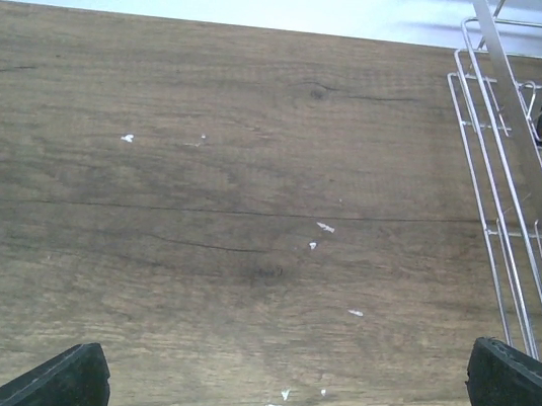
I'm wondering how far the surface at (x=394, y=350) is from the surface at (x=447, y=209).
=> approximately 0.133 metres
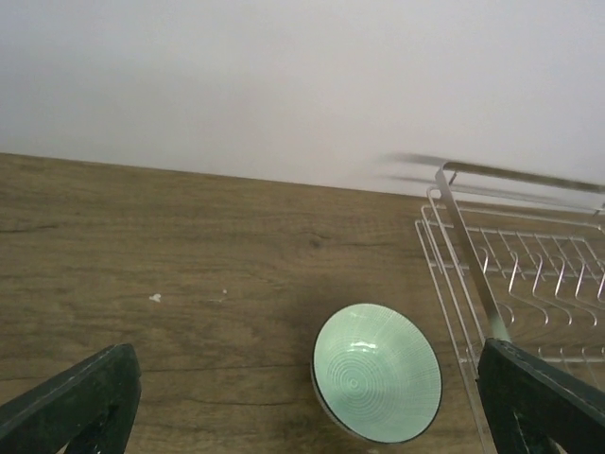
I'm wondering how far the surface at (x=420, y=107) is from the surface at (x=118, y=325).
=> approximately 0.370 metres
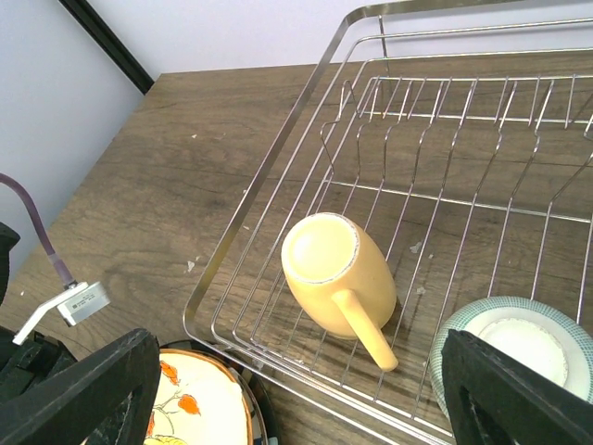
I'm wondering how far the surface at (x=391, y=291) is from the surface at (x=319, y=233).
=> approximately 0.087 metres
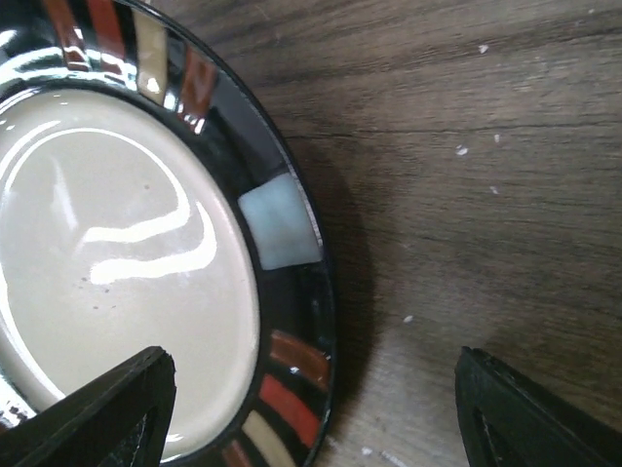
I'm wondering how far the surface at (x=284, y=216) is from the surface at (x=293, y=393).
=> approximately 0.059 metres
